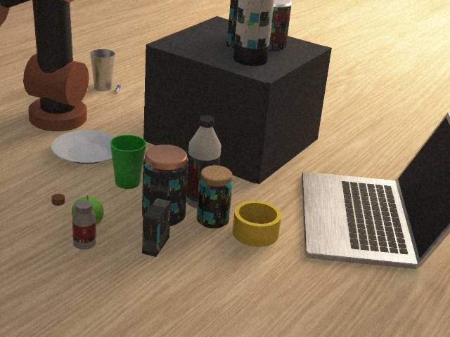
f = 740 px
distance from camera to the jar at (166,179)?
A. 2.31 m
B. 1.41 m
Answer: B.
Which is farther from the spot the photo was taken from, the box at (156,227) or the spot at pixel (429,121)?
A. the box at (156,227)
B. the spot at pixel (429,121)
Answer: B.
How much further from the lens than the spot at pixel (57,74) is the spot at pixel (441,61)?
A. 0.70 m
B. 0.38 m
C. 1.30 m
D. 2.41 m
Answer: A.
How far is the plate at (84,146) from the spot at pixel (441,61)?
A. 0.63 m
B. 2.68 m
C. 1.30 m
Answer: C.
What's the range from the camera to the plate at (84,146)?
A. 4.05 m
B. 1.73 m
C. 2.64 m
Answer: B.
